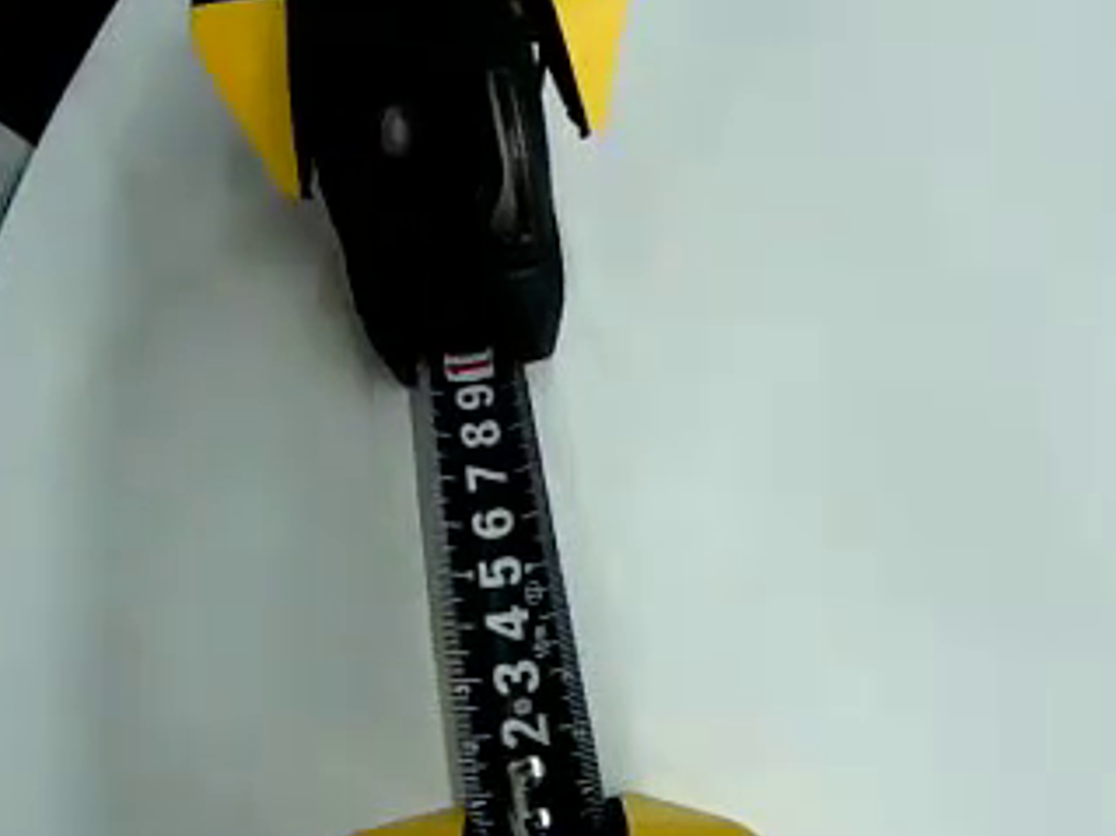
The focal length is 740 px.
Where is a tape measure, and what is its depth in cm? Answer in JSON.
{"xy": [530, 785], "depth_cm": 11.1}
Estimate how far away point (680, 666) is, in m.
0.137
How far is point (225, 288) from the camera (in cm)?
19.0
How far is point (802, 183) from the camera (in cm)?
19.1
